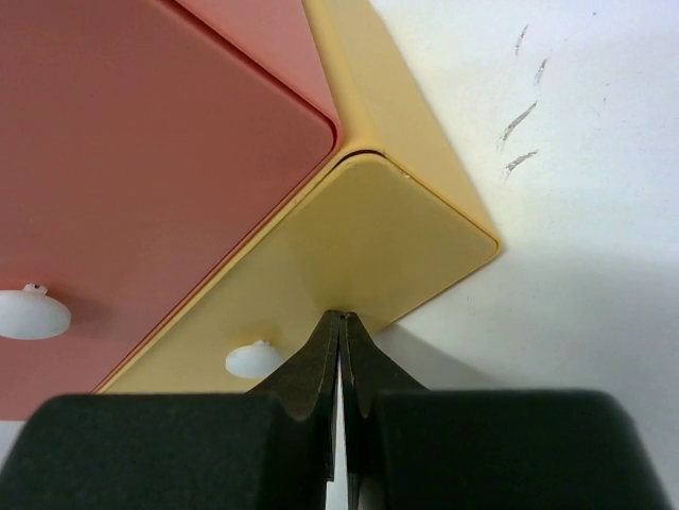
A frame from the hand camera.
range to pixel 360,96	4.3 inches
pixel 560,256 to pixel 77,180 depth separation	1.3 inches
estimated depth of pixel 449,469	1.2 inches
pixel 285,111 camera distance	3.4 inches
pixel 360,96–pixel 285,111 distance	1.1 inches
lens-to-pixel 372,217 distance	4.3 inches
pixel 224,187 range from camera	3.9 inches
